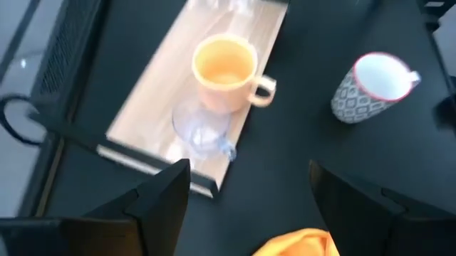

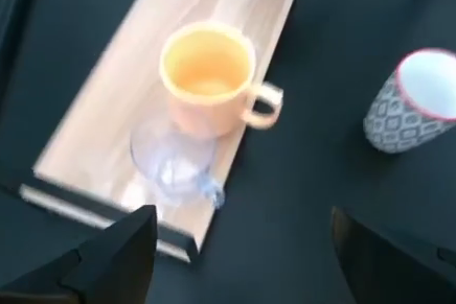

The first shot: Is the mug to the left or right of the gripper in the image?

right

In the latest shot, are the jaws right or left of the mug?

left

